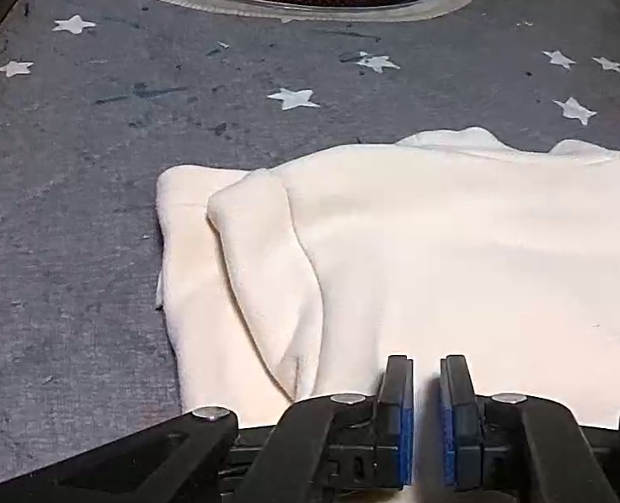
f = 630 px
Prompt: Please determine whether the spot at column 327, row 266 is closer to the camera than the spot at column 376, row 435. Return a boolean.
Response: False

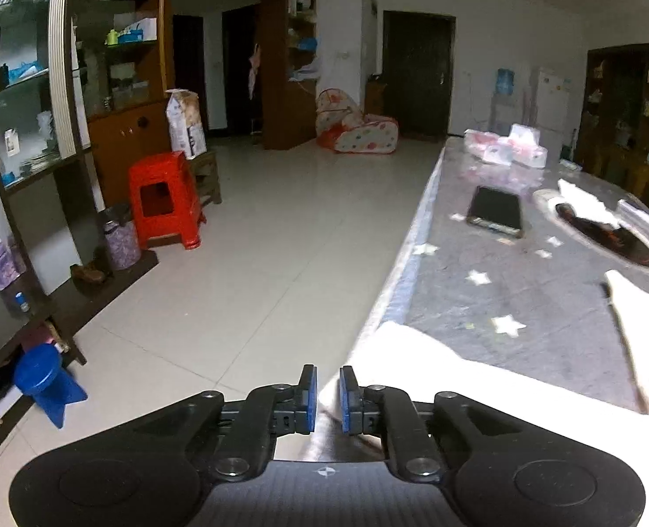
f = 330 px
Prompt: Please determine whether the spot at column 451, row 429 is closer to the camera than the spot at column 321, row 159. Return a boolean.
Response: True

